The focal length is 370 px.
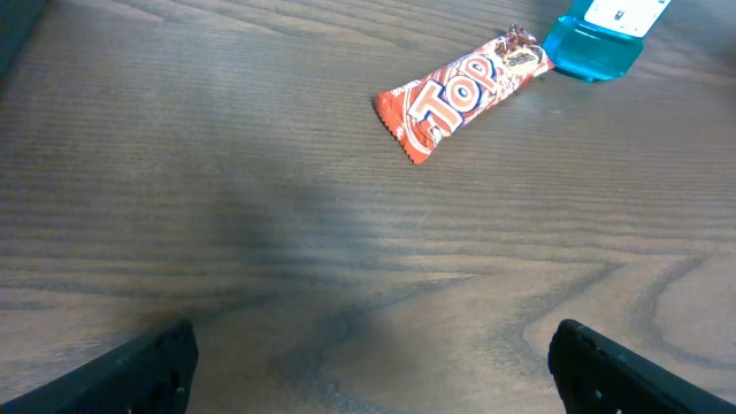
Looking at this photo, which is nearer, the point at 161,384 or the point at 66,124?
the point at 161,384

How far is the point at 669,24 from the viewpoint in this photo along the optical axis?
42.4 cm

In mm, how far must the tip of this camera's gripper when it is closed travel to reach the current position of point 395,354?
97

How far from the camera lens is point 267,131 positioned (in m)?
0.22

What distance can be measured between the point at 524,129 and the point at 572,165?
0.144 ft

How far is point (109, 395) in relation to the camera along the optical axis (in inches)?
2.75

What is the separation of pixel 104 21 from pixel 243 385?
0.23m

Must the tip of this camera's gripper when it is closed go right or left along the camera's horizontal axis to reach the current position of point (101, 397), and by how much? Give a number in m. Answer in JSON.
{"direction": "left", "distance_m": 0.048}

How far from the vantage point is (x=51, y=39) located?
0.21 metres

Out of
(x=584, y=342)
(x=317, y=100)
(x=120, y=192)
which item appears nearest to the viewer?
(x=584, y=342)

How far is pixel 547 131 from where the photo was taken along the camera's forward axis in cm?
28.7

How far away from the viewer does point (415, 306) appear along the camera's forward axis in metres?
0.20

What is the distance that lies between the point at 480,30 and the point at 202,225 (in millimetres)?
279

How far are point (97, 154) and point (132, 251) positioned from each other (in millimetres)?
57

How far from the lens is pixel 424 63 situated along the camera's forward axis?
0.28m

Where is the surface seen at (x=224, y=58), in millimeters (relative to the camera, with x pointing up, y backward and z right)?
(96, -238, -93)

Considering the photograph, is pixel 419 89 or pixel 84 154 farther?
pixel 419 89

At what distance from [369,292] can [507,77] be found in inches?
7.40

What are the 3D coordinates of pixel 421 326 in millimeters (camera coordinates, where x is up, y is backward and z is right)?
(-61, -194, 26)

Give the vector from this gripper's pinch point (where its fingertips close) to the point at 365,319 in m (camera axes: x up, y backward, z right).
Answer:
(-0.022, -0.092, -0.002)

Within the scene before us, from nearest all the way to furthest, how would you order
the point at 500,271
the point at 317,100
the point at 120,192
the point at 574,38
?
the point at 120,192 < the point at 500,271 < the point at 317,100 < the point at 574,38

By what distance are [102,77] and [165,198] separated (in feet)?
0.28

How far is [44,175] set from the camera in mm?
177

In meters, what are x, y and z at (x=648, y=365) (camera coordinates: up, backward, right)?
(-0.029, -0.068, 0.051)

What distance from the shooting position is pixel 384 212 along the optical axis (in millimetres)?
218

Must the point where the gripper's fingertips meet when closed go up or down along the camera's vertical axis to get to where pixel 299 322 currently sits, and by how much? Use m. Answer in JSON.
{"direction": "down", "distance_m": 0.021}
